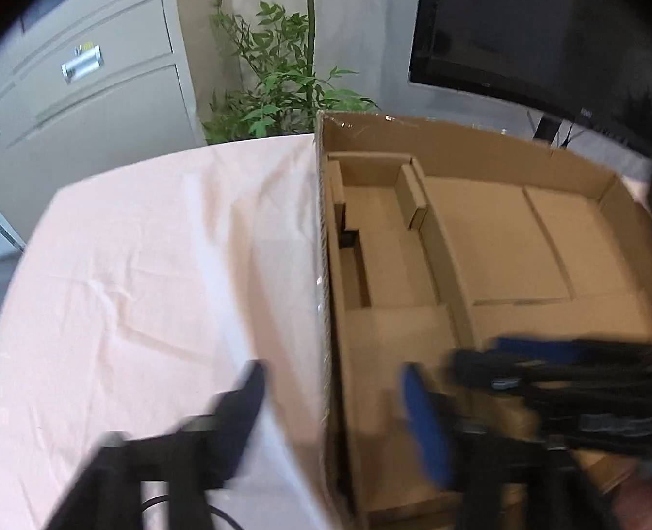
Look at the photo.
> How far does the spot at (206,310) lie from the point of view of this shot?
21.9 cm
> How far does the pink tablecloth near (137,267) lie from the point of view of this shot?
24.4 cm
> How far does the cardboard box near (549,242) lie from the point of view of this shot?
25.5 cm
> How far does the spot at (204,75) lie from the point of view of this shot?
48.3 cm
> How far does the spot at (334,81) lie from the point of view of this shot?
82.6 cm
